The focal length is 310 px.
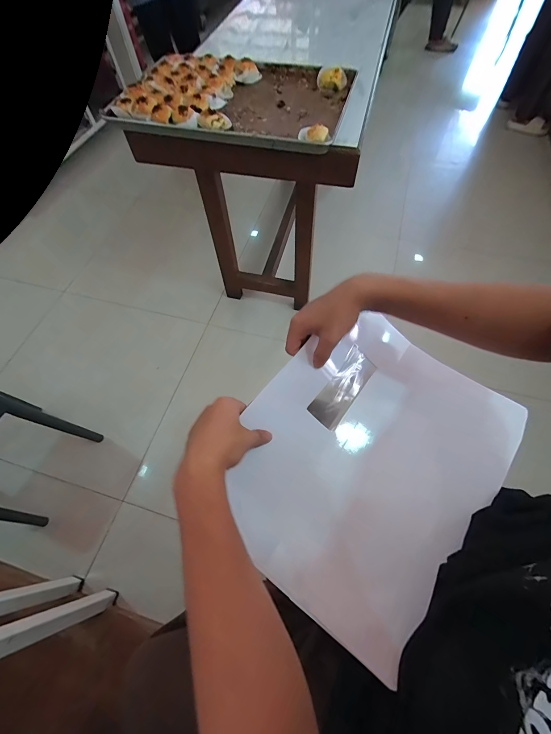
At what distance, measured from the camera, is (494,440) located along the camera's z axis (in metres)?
0.42

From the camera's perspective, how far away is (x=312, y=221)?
102.4 centimetres

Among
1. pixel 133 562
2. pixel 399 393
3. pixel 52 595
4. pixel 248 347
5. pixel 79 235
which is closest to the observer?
pixel 399 393

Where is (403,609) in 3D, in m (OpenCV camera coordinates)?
(0.145, 0.275, 0.346)

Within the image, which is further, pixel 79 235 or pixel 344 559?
pixel 79 235

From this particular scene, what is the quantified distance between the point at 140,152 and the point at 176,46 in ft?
5.27

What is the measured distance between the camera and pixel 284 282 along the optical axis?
4.522ft

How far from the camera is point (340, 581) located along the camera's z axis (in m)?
0.37

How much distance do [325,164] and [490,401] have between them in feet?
2.17

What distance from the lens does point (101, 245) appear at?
2.18 meters

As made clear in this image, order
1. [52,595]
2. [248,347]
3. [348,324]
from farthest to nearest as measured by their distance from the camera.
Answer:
[248,347] → [52,595] → [348,324]

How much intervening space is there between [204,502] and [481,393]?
41.3cm

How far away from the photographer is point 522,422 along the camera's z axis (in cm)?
42.3

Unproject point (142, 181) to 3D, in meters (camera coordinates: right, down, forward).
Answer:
(-0.883, -1.232, 2.031)

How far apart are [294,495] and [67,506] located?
43.00 inches

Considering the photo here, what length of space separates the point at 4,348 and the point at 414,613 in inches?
97.47

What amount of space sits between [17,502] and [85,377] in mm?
552

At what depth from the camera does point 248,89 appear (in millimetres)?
880

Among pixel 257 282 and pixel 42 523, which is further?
pixel 257 282

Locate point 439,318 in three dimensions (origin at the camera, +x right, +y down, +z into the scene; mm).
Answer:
(186, -55, 347)

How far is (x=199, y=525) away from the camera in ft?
0.84

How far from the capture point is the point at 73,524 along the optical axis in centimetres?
107.8

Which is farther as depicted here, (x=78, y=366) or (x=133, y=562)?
(x=78, y=366)
